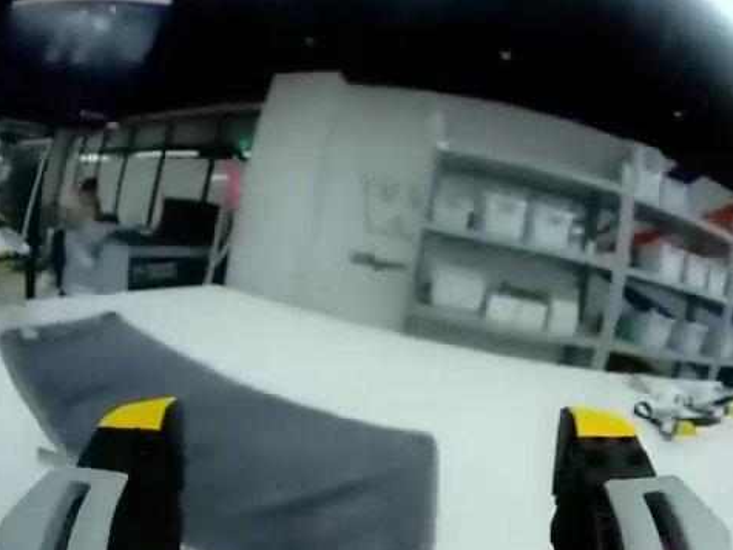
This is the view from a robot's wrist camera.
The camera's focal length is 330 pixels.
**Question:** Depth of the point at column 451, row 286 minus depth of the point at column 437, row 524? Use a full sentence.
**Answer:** The extra depth of the point at column 451, row 286 over the point at column 437, row 524 is 2.05 m.

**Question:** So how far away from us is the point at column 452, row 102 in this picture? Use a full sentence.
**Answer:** The camera depth at the point at column 452, row 102 is 2.63 m.

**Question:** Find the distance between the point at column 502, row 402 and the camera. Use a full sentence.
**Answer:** Along the camera's viewing axis, the point at column 502, row 402 is 0.63 m out.

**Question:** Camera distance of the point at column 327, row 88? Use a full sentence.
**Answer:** The point at column 327, row 88 has a depth from the camera of 2.70 m.

